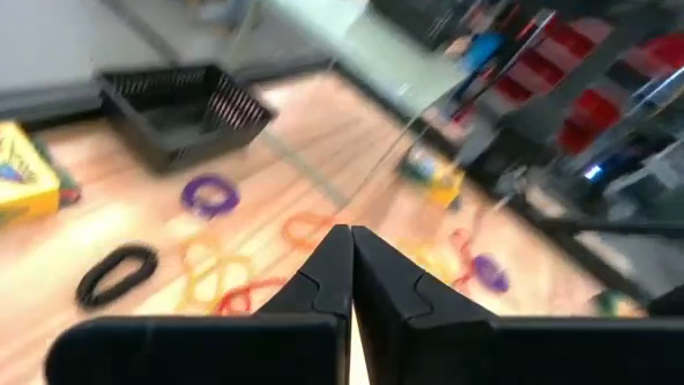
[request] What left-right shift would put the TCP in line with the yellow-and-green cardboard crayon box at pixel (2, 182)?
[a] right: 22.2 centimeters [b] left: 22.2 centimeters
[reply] b
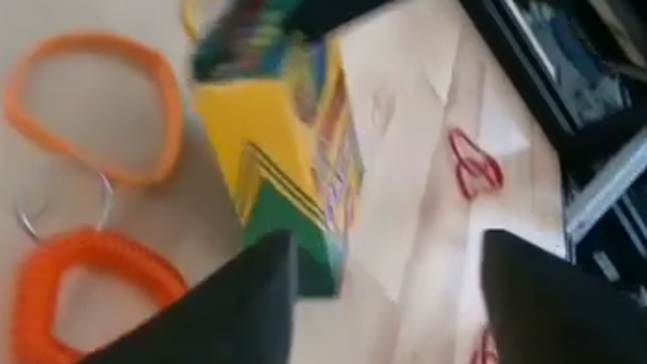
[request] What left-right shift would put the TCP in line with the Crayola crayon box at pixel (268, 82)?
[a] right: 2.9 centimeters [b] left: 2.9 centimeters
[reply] b
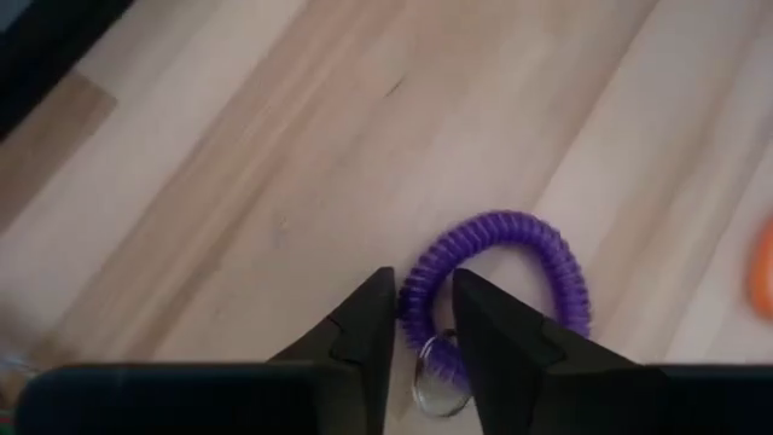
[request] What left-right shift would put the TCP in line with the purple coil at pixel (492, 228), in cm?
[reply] Right: 1.8 centimeters
